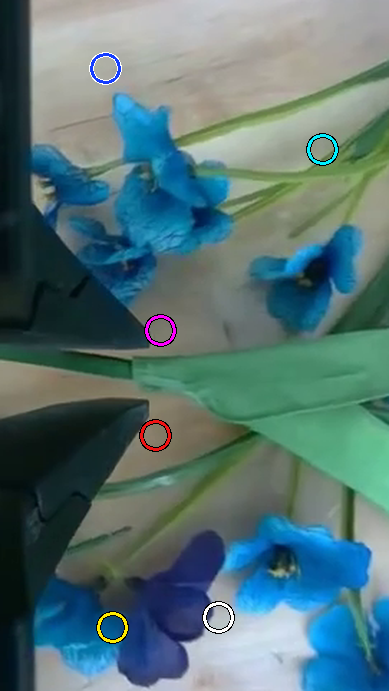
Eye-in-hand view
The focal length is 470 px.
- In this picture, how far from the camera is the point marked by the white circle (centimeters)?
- around 11.6 cm
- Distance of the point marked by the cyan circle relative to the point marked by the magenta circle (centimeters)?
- around 6.9 cm
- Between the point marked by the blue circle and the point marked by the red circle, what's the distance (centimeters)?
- around 10.4 cm
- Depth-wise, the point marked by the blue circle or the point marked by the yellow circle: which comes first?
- the point marked by the yellow circle
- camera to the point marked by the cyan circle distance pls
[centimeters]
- around 13.0 cm
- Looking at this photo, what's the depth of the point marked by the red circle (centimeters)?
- around 12.0 cm
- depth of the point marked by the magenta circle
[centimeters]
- around 12.3 cm
